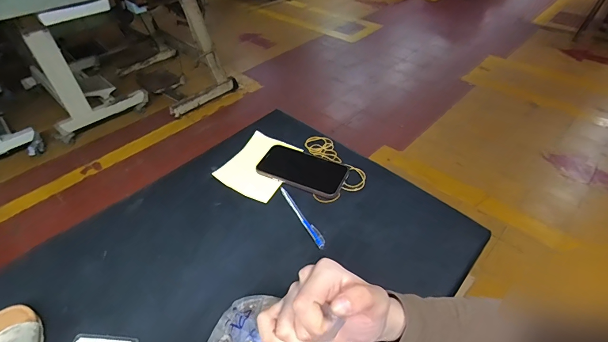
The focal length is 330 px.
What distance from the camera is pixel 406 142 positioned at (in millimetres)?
1947

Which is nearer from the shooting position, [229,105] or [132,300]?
[132,300]

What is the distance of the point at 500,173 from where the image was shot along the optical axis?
5.277ft

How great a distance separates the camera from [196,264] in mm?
475

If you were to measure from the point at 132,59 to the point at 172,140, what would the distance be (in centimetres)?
91.8

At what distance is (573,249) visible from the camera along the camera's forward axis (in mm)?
1326

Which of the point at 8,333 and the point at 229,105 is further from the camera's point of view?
the point at 229,105

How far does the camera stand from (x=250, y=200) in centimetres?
55.9

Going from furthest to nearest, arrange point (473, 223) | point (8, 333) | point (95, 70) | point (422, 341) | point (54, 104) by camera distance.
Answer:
point (95, 70)
point (54, 104)
point (473, 223)
point (8, 333)
point (422, 341)

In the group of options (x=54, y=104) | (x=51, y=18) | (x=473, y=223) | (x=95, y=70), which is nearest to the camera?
(x=473, y=223)

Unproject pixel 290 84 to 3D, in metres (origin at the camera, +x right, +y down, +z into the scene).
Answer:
(-0.093, -0.577, 2.216)

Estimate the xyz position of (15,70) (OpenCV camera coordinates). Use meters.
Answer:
(-1.725, -0.604, 1.984)

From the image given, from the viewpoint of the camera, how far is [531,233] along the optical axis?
4.542 ft

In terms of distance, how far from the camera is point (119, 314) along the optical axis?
1.401 feet

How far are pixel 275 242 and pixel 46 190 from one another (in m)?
1.53

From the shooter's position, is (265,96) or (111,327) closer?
(111,327)

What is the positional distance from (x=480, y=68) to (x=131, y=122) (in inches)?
93.26

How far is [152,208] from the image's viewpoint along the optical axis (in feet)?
1.82

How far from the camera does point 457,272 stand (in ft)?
1.55

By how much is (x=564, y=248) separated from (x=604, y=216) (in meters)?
0.24

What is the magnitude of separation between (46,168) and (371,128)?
1743 mm

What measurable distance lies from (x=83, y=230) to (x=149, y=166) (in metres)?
1.16

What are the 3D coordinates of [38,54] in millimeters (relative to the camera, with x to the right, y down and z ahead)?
(-1171, -516, 1464)
